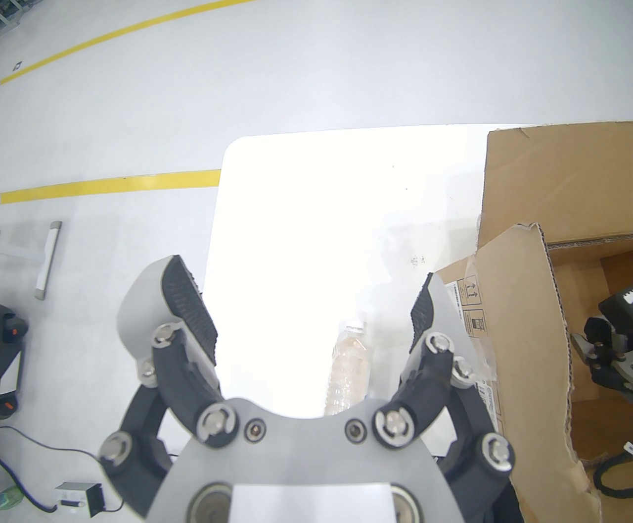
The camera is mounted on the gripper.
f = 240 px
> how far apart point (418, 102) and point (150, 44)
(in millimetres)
It's about 1905 mm.
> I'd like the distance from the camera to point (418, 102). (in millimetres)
Its depth is about 1147 mm.
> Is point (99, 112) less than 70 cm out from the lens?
no
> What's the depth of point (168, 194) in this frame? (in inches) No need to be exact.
The depth is 50 in.
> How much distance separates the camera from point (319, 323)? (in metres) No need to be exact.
0.42 m from the camera.
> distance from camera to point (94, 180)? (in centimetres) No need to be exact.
138 cm from the camera.
